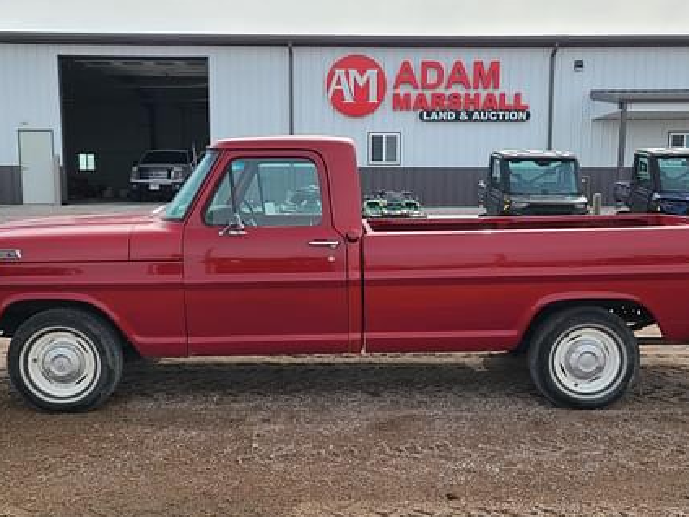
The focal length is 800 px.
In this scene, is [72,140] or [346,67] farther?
[72,140]

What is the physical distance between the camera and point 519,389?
626cm

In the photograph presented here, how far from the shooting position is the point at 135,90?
3768cm

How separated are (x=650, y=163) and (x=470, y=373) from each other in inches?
419

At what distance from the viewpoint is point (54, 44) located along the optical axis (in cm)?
2570

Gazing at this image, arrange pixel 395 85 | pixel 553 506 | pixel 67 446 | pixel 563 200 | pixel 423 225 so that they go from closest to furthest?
pixel 553 506 < pixel 67 446 < pixel 423 225 < pixel 563 200 < pixel 395 85

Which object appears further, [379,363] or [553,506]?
[379,363]

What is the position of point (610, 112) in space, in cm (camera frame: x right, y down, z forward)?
(847, -463, 2563)

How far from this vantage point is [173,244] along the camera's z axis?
556 centimetres

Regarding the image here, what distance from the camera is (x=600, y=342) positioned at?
18.8 feet

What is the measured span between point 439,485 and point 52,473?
223cm

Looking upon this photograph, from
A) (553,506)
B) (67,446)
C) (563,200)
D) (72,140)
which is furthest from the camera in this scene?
(72,140)

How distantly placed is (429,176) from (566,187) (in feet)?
35.3

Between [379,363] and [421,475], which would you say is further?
[379,363]

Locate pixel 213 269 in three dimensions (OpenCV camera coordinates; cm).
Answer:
(-91, 7, 555)

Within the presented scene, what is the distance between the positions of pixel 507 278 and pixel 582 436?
1175 millimetres

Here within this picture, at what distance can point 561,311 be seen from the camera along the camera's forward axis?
579 centimetres

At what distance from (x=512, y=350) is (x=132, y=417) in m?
2.83

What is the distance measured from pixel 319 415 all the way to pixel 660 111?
21348 millimetres

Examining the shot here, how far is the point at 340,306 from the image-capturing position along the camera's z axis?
563 centimetres

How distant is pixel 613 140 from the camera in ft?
86.2

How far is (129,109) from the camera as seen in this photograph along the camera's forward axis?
41589 mm

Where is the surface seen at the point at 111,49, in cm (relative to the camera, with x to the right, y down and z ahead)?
(-745, -667, 2583)
